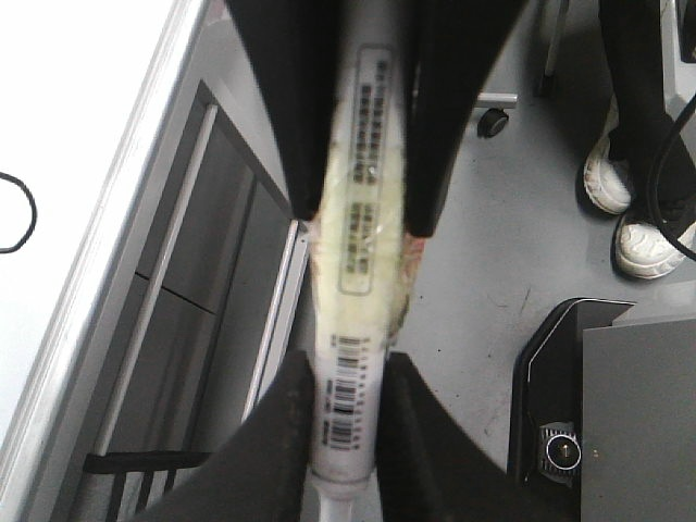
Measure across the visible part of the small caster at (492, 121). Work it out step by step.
Real size ≈ 7.2 cm
Opposite edges: (479, 135), (503, 111)
Size in pixels = √((503 - 479)² + (135 - 111)²) = 34 px
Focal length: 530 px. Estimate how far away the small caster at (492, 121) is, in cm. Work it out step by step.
Depth = focal length · real size / size in pixels = 530 · 7.2 / 34 = 112.2 cm
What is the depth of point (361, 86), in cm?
9.0
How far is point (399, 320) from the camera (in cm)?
10.7
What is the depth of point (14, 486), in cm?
26.6
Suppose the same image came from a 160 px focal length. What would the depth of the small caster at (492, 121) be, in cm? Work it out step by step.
Depth = focal length · real size / size in pixels = 160 · 7.2 / 34 = 33.9 cm
